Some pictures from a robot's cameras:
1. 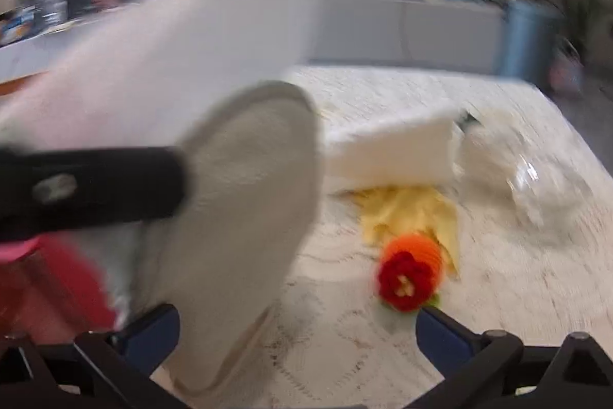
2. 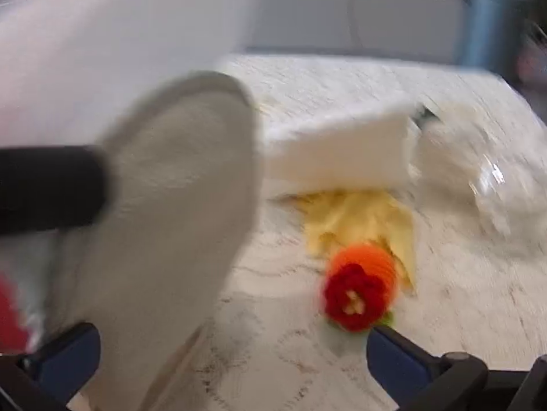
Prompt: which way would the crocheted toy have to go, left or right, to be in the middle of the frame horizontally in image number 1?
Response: left

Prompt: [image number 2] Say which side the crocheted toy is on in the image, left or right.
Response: right

